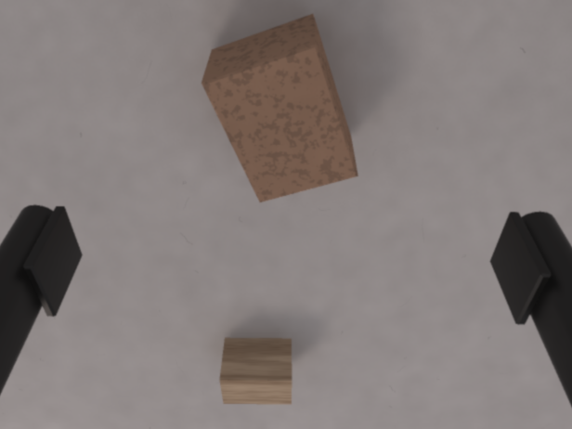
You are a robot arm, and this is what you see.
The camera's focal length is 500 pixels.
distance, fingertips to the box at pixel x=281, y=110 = 84 mm.
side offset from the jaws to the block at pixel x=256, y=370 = 17 mm to the left.
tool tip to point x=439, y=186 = 160 mm.
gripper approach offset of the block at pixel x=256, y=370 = 87 mm.
